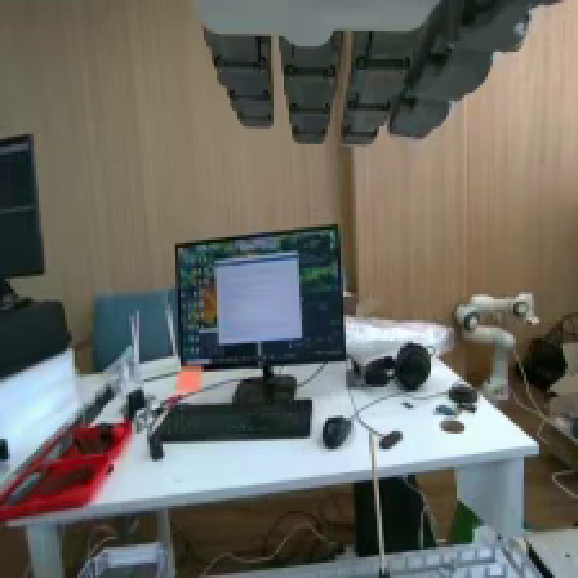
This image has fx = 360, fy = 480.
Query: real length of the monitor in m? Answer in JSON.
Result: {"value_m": 0.553}
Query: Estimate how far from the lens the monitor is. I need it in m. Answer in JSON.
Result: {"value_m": 1.157}
